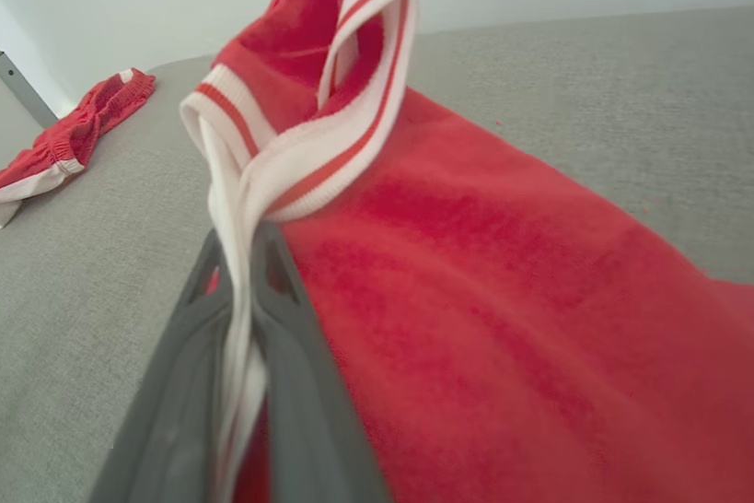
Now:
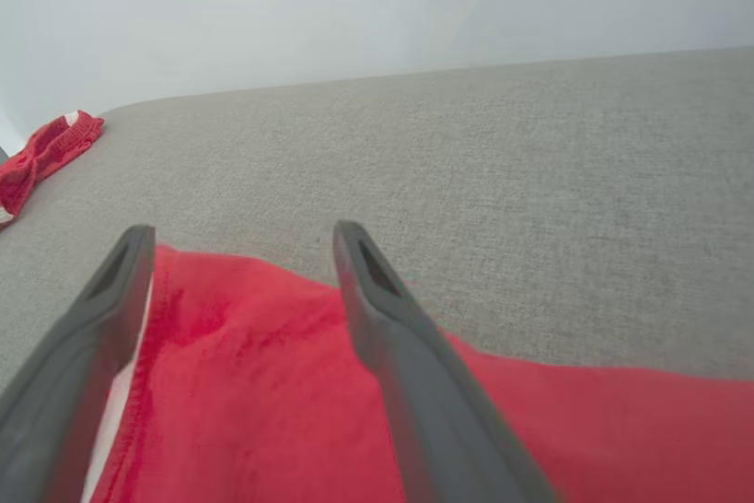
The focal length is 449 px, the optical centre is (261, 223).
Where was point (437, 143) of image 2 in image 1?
[480, 96]
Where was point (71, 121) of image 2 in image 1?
[126, 78]
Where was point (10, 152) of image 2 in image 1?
[54, 108]
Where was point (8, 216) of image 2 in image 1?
[80, 167]
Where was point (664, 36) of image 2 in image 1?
out of view
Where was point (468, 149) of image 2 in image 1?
[508, 102]
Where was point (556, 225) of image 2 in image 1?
[584, 168]
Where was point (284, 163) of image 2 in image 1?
hidden
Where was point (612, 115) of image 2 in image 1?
[644, 70]
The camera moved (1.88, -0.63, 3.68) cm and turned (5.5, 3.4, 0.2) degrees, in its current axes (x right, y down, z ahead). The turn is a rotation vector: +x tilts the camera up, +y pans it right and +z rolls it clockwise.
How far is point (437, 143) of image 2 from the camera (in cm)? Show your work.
In image 1: (480, 96)
Lens distortion: small
Without the rotation = (480, 96) rotated by (-5.5, -3.4, -0.2) degrees = (443, 143)
Shift in x = 443 − 437 = 6 px, too small to triangulate
Depth by eye ≈ 25.0 cm
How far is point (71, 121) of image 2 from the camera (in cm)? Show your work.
In image 1: (126, 78)
Lens distortion: small
Without the rotation = (126, 78) rotated by (-5.5, -3.4, -0.2) degrees = (100, 122)
Shift in x = 100 − 71 = 29 px
Pixels from centre = 100 − 261 = -161 px
Depth = (focal length × move right − pixels from centre × move ahead) ÷ shift = (449 × 1.88 − (-161) × 3.68) ÷ 29 = (844.12 − (-592.48)) ÷ 29 = 1436.6 ÷ 29 = 49.5 cm
